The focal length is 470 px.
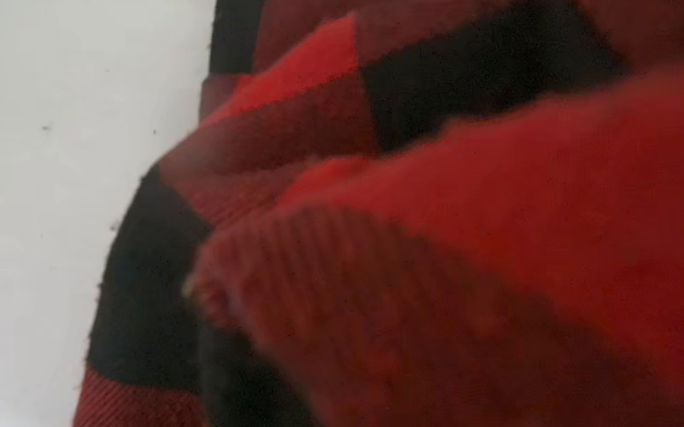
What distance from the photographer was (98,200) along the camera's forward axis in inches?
4.75

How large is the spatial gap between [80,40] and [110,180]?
4.2 centimetres

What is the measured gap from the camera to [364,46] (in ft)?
0.334

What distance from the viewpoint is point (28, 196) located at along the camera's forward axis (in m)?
0.121

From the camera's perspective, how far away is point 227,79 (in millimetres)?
120

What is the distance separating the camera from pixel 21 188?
12.1 cm

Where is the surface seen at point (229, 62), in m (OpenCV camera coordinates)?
(-0.030, -0.037, 0.121)

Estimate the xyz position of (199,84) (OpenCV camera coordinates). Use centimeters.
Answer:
(-4.0, -3.3, 12.6)

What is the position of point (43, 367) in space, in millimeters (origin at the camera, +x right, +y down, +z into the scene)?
(-83, 40, 113)

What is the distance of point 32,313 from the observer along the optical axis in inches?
4.54

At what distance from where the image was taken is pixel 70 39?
0.129 meters

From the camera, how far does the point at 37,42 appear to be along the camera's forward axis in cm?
12.9

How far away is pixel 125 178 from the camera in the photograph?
12.1 centimetres
